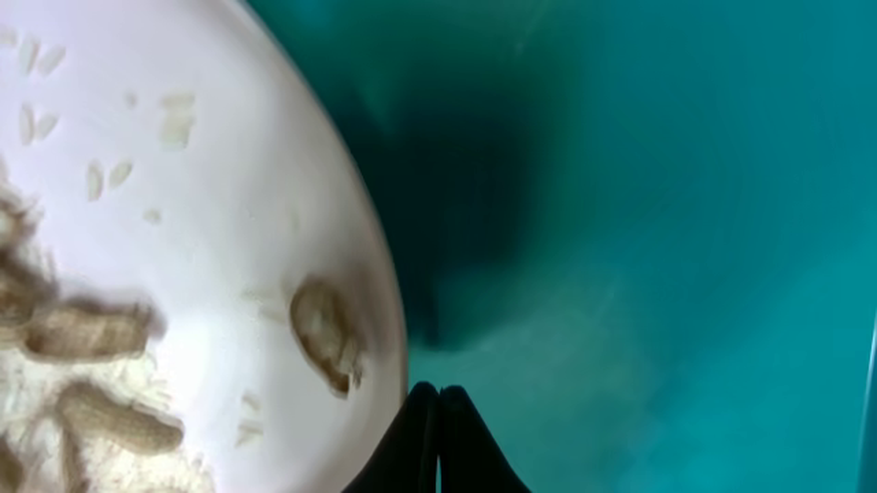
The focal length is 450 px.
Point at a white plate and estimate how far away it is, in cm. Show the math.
Position in the image: (256, 193)
Endpoints: (96, 289), (338, 142)
Size in the image = √((338 - 96)² + (289 - 142)²) = 283 px
Actual size ≈ 6.1 cm
Distance = focal length × actual size / size in the image = 450 × 6.1 / 283 = 9.7 cm
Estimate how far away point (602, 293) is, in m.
0.100
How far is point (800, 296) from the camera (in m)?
0.098
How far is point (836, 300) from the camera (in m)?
0.098
